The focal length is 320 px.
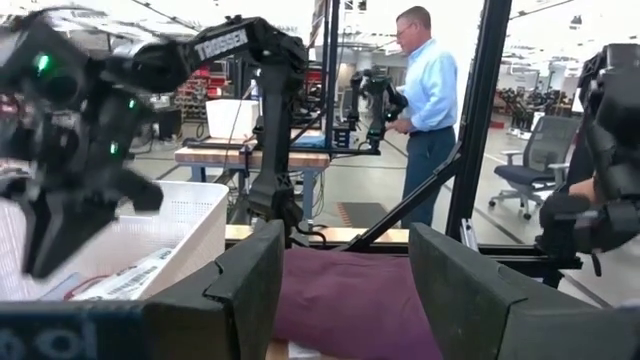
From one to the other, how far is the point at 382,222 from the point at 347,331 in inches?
10.24

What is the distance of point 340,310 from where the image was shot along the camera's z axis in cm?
46.0

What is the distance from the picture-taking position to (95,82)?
33.2 centimetres

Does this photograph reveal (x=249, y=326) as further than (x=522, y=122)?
No

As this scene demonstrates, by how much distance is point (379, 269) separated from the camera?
55.9 cm

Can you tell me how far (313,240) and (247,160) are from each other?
104.3 cm

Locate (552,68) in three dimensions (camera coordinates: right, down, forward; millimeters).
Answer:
(3519, -1747, 4893)

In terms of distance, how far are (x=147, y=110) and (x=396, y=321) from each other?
0.423 m

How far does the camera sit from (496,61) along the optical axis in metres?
0.564

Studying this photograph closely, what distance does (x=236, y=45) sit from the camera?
470 millimetres

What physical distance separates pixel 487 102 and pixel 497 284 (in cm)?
60.8

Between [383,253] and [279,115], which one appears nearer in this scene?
[279,115]

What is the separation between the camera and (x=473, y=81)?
584 mm

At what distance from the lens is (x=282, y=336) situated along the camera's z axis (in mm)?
457

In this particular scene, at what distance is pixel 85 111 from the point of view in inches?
12.72

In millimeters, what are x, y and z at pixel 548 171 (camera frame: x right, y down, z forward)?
(2540, -127, 3600)

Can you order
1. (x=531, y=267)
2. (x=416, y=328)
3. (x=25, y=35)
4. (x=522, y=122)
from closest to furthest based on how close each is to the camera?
(x=25, y=35), (x=416, y=328), (x=531, y=267), (x=522, y=122)
